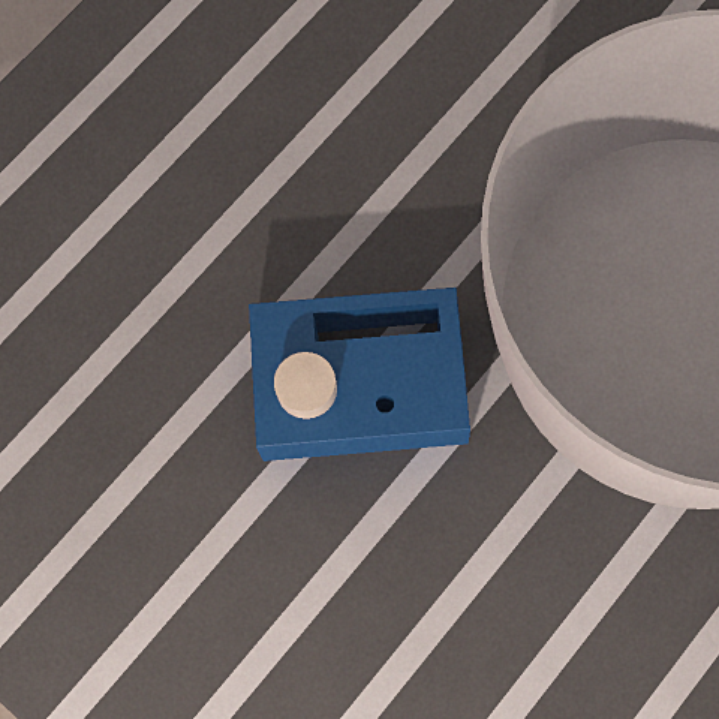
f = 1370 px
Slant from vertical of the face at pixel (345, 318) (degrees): 0 deg
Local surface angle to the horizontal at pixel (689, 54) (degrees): 84 deg
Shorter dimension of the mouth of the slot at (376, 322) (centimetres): 1.4cm
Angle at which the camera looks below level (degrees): 73 deg
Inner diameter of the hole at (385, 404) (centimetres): 0.8cm
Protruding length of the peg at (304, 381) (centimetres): 1.3cm
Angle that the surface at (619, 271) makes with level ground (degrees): 0 deg
